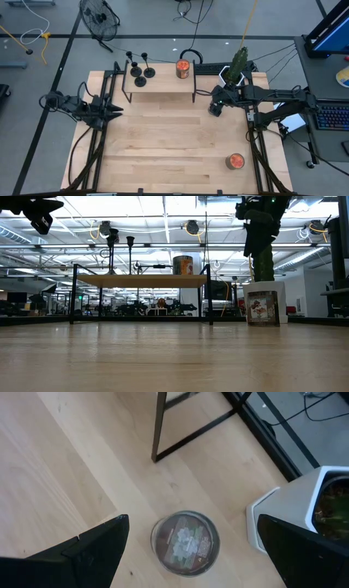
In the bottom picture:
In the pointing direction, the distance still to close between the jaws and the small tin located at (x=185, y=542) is eight centimetres.
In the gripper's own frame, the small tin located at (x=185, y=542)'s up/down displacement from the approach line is seven centimetres down.
